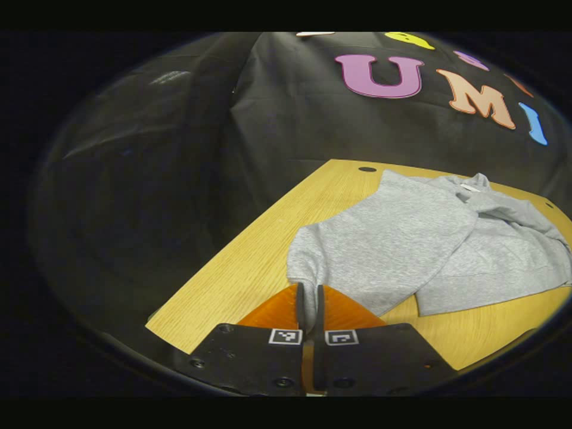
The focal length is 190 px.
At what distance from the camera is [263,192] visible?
0.808m

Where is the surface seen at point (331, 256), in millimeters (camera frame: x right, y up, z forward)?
(45, -48, 181)

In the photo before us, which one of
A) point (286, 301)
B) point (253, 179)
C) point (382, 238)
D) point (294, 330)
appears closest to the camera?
point (294, 330)

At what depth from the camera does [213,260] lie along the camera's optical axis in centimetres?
20.6

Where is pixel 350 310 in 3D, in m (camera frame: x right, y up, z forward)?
(0.035, -0.064, 0.093)

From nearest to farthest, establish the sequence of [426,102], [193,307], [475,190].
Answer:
[193,307] → [475,190] → [426,102]

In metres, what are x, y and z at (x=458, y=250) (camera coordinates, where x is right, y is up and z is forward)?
(0.188, -0.045, 0.143)

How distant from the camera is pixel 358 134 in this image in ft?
1.832

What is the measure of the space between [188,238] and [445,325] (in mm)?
645

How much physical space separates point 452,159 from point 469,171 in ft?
0.321

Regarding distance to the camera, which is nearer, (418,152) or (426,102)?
(426,102)

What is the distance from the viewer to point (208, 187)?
595 mm

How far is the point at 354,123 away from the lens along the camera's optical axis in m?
0.538

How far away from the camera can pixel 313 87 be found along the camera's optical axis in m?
0.504

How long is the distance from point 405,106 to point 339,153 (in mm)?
310

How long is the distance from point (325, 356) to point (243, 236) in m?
0.210

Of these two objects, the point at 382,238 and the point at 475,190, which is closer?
the point at 382,238

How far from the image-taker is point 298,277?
0.152m

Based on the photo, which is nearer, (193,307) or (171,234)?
(193,307)

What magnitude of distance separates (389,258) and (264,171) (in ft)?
2.218

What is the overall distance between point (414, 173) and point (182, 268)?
81.8 cm

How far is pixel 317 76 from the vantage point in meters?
0.472

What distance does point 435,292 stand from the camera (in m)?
0.115
